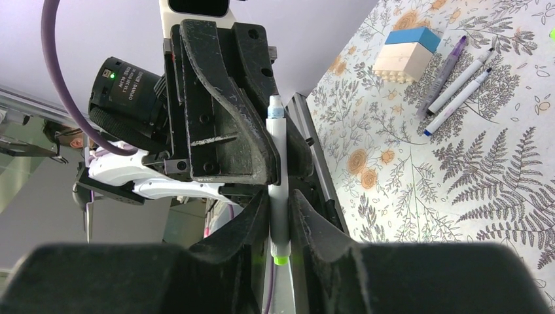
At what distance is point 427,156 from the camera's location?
317 mm

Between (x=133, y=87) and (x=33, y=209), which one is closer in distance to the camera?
(x=133, y=87)

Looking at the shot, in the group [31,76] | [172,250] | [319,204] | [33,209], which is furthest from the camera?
[33,209]

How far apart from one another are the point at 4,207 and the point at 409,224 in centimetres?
240.6

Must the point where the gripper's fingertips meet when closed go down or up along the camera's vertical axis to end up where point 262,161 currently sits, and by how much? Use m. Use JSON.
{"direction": "up", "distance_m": 0.018}

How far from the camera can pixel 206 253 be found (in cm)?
6.8

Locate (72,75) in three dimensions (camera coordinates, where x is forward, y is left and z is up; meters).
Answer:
(0.607, 0.451, 0.184)

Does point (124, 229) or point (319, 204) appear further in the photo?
point (124, 229)

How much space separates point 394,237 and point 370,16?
1.334 feet

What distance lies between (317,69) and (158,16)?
1.138 feet

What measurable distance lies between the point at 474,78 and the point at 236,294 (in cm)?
34.0

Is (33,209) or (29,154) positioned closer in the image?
(29,154)

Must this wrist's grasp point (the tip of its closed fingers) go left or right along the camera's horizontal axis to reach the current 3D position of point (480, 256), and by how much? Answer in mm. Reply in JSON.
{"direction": "right", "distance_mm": 24}

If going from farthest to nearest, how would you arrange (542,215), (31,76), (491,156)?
(31,76)
(491,156)
(542,215)

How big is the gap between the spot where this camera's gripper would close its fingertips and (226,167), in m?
0.036

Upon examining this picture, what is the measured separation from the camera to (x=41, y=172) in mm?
1991

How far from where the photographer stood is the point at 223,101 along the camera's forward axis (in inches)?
5.61

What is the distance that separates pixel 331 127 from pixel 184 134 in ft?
1.172

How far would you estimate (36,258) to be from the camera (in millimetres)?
33

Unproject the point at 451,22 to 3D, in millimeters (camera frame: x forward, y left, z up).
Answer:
(348, -214, 171)

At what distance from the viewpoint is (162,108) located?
9.62 inches

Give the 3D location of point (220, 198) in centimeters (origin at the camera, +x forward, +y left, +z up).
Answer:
(42.3, 8.9, -5.7)

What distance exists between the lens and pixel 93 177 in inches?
17.31

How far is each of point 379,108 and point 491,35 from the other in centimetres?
15.0

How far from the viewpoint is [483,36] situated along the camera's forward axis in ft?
0.995

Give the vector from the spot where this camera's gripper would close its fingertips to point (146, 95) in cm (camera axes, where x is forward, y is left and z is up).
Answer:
(8.5, 11.1, 7.2)

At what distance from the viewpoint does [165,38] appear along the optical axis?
0.603ft
